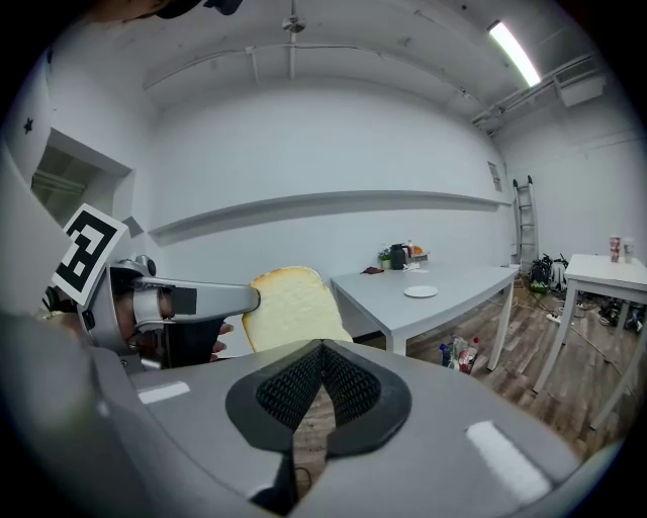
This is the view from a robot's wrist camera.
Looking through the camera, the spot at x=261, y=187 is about 110.4 centimeters away.
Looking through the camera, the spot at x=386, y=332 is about 43.1 centimeters away.
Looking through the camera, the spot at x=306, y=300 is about 16.9 centimeters away.
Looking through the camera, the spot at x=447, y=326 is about 136.2 centimeters away.
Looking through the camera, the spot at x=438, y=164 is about 136.9 centimeters away.
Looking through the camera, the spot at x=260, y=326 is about 14.3 centimeters away.
